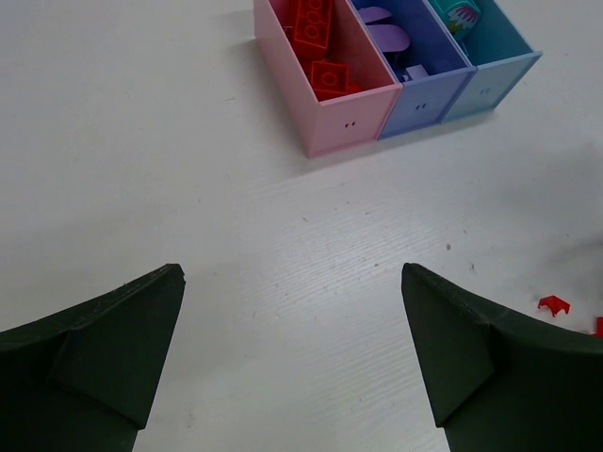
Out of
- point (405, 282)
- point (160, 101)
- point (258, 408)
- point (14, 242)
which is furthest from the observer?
point (160, 101)

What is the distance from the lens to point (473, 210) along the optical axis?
13.76 inches

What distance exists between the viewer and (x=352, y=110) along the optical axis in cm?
30.5

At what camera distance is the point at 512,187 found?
364mm

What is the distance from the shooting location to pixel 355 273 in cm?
31.2

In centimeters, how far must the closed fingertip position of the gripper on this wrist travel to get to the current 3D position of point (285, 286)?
15.5

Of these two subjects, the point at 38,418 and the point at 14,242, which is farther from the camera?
the point at 14,242

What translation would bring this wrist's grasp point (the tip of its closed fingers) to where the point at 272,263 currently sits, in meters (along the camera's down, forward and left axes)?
(0.010, 0.158, 0.020)

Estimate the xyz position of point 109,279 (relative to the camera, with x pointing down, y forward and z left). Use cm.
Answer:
(3.8, 28.8, 15.3)

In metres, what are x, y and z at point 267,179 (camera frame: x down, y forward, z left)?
(-0.048, 0.338, 0.034)

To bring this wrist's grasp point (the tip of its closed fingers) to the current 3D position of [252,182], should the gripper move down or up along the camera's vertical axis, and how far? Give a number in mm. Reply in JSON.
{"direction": "up", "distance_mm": 61}

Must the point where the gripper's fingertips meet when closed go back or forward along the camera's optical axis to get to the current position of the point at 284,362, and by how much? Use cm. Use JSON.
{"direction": "forward", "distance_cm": 13.0}

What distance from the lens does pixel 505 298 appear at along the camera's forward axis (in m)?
0.32

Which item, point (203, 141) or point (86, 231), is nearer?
point (86, 231)

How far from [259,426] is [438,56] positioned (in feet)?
1.17

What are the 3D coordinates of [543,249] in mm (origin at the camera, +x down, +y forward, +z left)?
(17, 341, -223)

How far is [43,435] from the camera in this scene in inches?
2.90

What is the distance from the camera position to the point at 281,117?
367mm

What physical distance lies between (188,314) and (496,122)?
0.36m

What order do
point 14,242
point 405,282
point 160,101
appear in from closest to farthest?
point 405,282 < point 14,242 < point 160,101

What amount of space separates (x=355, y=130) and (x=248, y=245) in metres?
0.14

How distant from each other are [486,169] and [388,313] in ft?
0.61

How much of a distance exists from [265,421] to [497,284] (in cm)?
22.5

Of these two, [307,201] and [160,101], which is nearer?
[307,201]

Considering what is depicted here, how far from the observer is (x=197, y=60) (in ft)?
1.26

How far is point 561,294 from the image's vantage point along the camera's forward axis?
326 millimetres

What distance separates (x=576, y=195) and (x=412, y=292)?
337 mm
